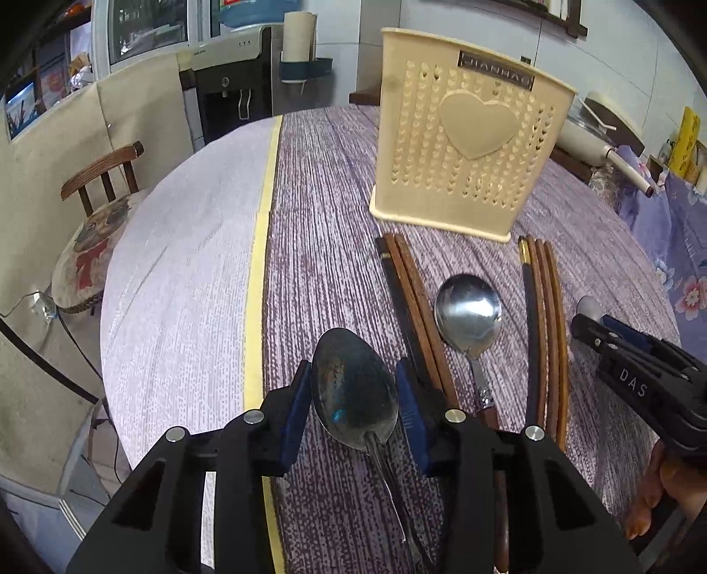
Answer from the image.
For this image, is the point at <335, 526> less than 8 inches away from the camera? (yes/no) Yes.
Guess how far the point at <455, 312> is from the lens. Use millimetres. Looks like 145 millimetres.
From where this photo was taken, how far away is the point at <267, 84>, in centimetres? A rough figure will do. Around 56 centimetres.
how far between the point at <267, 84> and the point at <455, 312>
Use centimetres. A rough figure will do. It comes to 79 centimetres.
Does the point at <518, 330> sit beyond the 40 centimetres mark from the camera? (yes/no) No.
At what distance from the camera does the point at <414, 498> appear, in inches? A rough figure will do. 4 inches from the camera.
